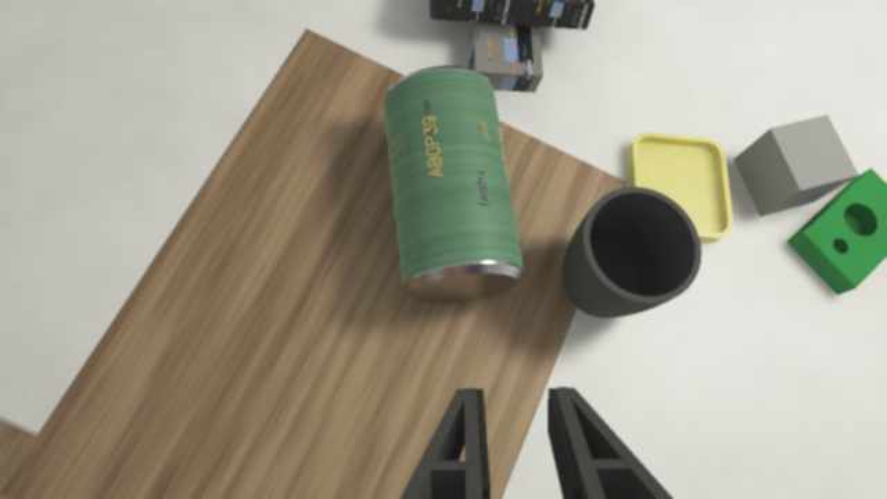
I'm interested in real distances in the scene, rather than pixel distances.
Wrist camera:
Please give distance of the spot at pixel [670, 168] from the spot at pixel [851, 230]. 12 centimetres.
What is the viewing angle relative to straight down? 21 deg.
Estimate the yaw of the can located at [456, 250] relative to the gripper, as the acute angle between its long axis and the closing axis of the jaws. 83 deg.
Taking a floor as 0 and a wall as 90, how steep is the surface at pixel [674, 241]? 86 deg.
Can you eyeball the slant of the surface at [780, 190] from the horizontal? 90 deg.
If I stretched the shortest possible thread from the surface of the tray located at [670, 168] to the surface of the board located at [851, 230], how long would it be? 4 centimetres.
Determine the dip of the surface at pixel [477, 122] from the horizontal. 24 deg.
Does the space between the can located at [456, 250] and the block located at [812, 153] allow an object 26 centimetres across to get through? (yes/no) No.
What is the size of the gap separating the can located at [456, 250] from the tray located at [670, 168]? 9 centimetres.
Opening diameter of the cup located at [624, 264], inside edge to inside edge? 6 centimetres.
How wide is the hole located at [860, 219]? 2 centimetres.
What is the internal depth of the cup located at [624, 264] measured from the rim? 6 centimetres.
